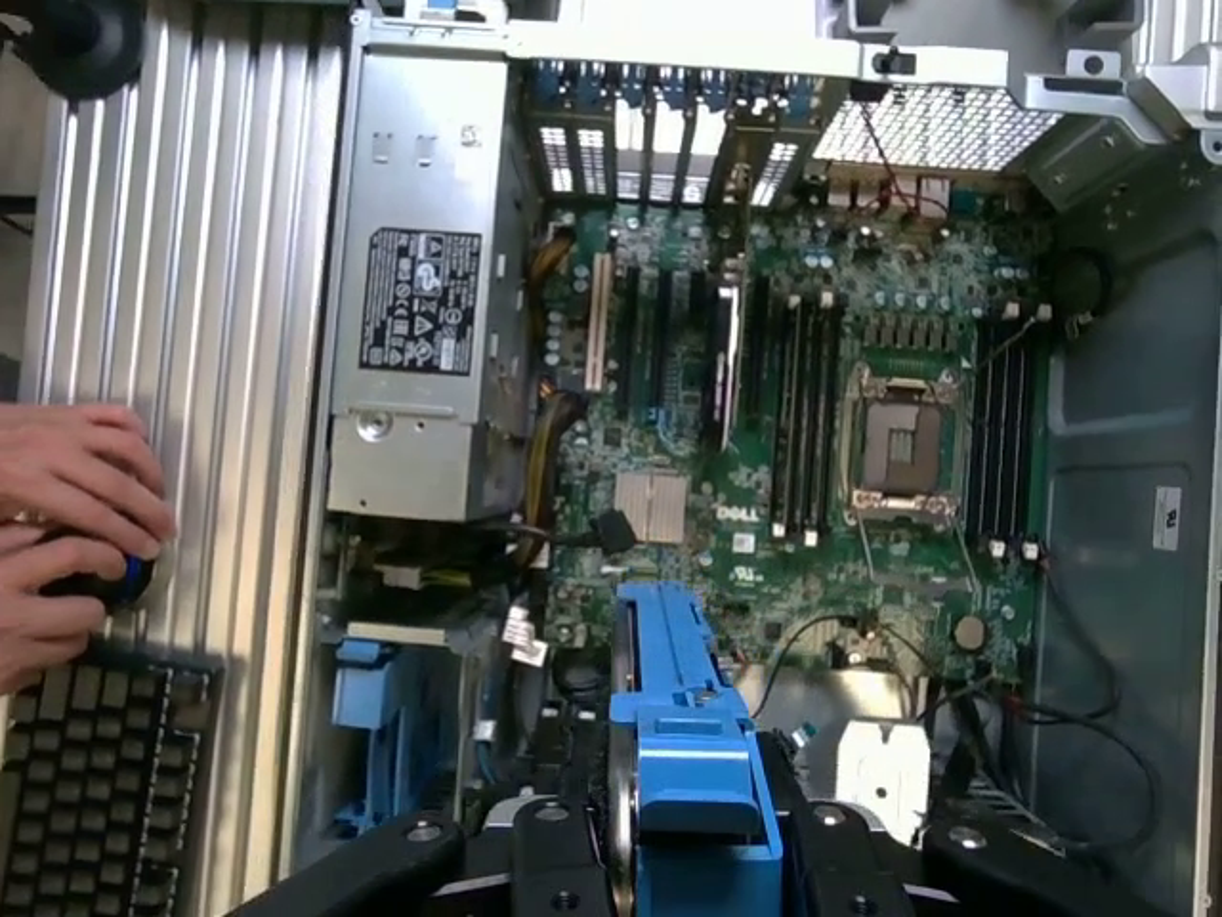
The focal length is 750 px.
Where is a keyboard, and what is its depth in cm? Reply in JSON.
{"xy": [107, 736], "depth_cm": 46.5}
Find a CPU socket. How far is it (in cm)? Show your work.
Location: (902, 440)
Opposite edges: (896, 518), (908, 379)
Size in the image = √((908 - 896)² + (518 - 379)²) = 140 px
True size ≈ 8.9 cm
Depth = focal length · true size / size in the image = 750 · 8.9 / 140 = 47.7 cm
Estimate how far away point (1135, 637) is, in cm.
38.0
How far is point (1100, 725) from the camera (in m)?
0.384
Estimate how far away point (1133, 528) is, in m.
0.389
